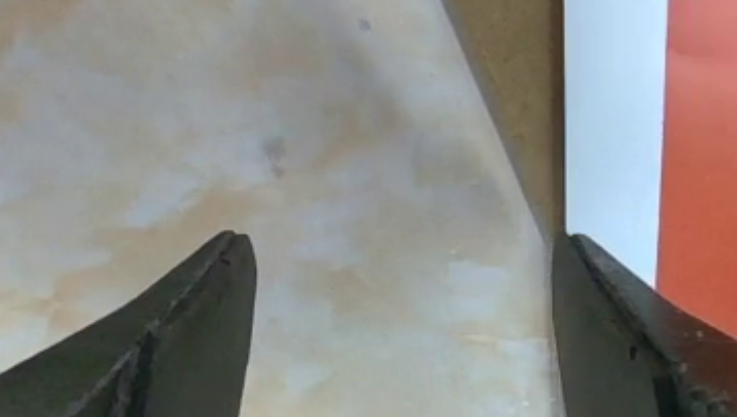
The spot at pixel column 674, row 33 and the spot at pixel column 247, row 204 differ in depth, and the closer of them is the spot at pixel column 674, row 33.
Measured from the camera, the spot at pixel column 696, row 161 is 15.6 cm away.
The spot at pixel column 660, row 97 is at a depth of 15.2 cm.
The spot at pixel column 551, row 383 has a depth from the camera of 18.7 cm.
The camera is separated from the spot at pixel column 713, row 385 by 8.3 cm.
The spot at pixel column 686, row 130 is at a depth of 15.4 cm.
From the spot at pixel column 686, row 130 to the spot at pixel column 660, row 97 it is 0.8 cm.
A straight line from the spot at pixel column 551, row 383 to the spot at pixel column 696, row 161 would be 5.8 cm long.
